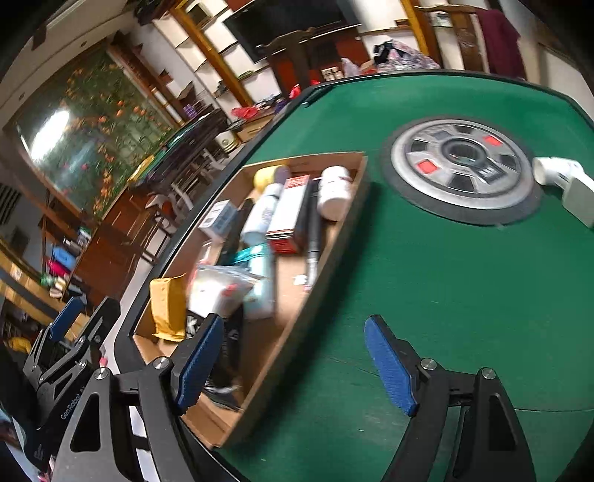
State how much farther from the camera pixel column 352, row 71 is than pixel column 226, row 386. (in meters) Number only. 1.177
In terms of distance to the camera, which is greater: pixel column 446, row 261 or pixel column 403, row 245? pixel column 403, row 245
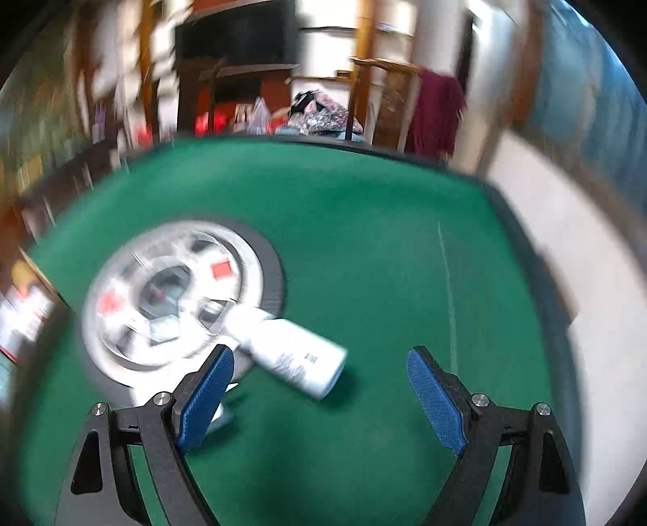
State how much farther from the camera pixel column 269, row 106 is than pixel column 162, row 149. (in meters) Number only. 1.265
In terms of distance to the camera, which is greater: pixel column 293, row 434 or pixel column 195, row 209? pixel column 195, row 209
